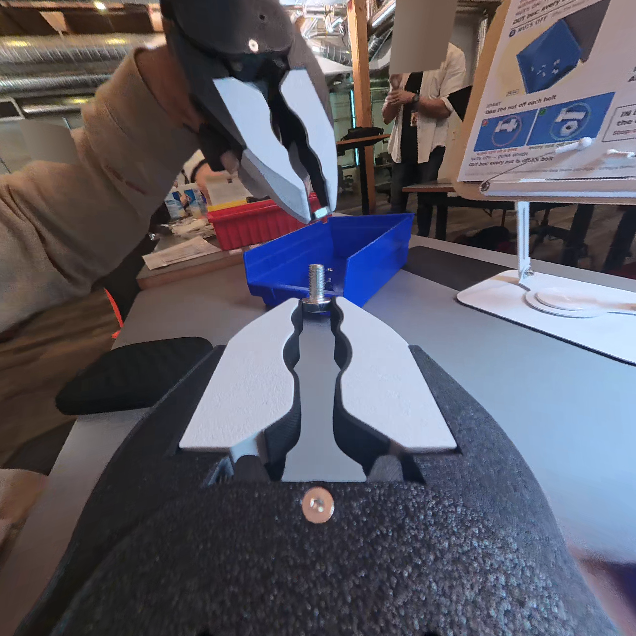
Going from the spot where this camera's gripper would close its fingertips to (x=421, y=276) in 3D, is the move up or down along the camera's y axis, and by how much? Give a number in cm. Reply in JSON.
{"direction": "up", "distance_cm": 7.2}

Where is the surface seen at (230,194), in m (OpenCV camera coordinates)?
(-0.471, -0.659, 1.429)

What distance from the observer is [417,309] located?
0.412 metres

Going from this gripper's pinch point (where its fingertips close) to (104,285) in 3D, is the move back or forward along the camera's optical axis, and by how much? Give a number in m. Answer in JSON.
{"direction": "forward", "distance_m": 0.799}

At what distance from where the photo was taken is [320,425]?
25.5 centimetres

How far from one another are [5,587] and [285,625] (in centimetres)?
28.6

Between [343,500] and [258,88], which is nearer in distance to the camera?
[343,500]

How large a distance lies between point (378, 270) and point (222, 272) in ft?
1.565

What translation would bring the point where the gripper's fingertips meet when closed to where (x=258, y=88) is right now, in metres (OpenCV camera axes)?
(-0.041, -0.150, 0.039)

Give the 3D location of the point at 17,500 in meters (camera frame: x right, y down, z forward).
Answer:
(-0.297, 0.180, 0.264)

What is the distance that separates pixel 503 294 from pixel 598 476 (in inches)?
10.90

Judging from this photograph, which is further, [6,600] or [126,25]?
[126,25]

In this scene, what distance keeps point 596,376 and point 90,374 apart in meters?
0.577

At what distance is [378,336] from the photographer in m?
0.100

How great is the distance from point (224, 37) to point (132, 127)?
0.126m

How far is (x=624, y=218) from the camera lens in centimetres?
136.7

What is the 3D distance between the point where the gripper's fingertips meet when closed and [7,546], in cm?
32.0

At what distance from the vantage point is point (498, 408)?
24.2cm

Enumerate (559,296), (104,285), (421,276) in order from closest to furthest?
1. (559,296)
2. (421,276)
3. (104,285)

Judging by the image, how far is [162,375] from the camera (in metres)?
0.330

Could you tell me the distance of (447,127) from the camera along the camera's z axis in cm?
205.7

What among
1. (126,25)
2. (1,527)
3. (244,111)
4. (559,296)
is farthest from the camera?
(126,25)

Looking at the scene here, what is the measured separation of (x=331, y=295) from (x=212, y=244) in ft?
2.496

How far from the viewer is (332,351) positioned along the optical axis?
0.353 m

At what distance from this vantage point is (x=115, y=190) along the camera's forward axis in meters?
0.263

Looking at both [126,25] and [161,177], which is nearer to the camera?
[161,177]

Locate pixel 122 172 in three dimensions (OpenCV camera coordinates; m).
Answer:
(-0.185, -0.137, 0.252)
